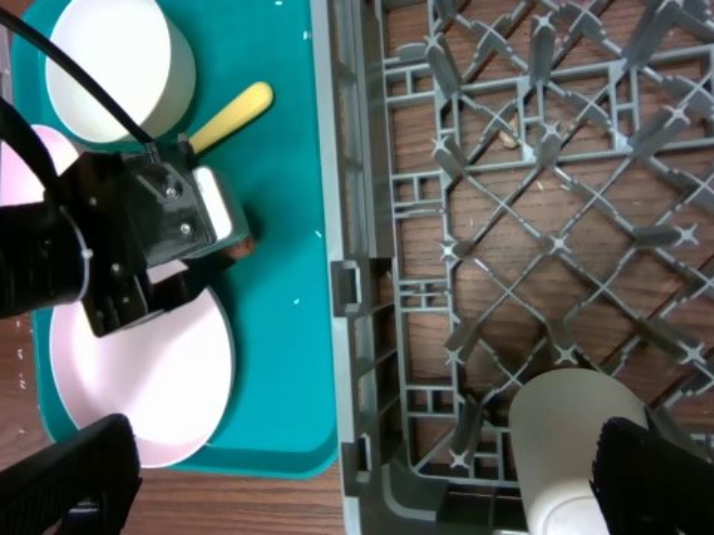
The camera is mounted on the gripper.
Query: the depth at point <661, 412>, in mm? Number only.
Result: 276
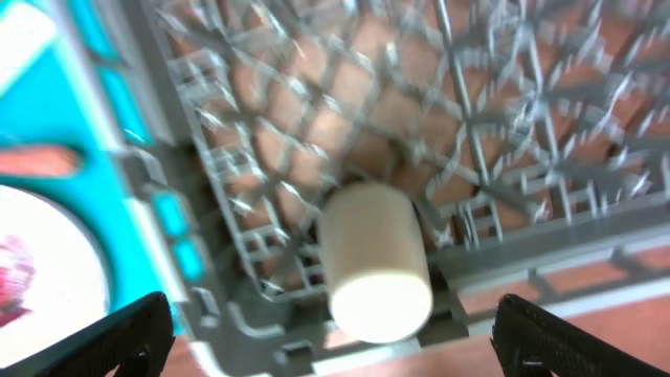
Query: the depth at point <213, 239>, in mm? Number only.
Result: 256
